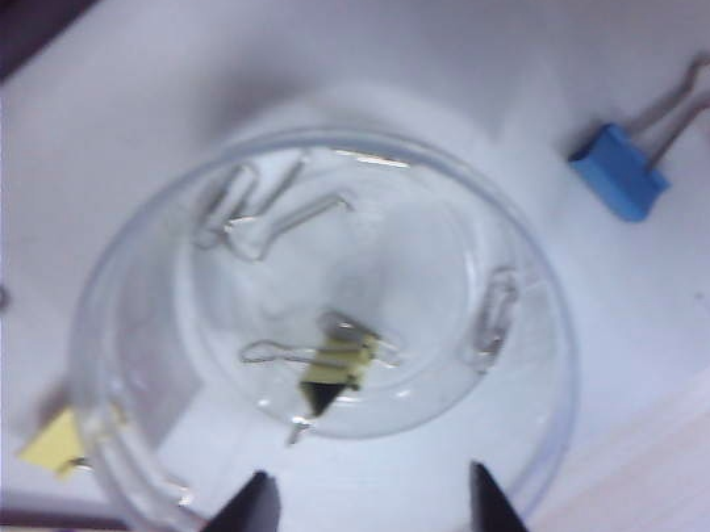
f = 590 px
How much up or down, in gripper terms, separates the jaws' aim from the blue clip near 623,177 in m? Answer: 0.015 up
Compared with the jaws, is the blue clip near 623,177 on the left or the right? Answer: right
How far should the end effector advance along its axis to be level with the blue clip near 623,177 in m? Number only. Answer: 0.091
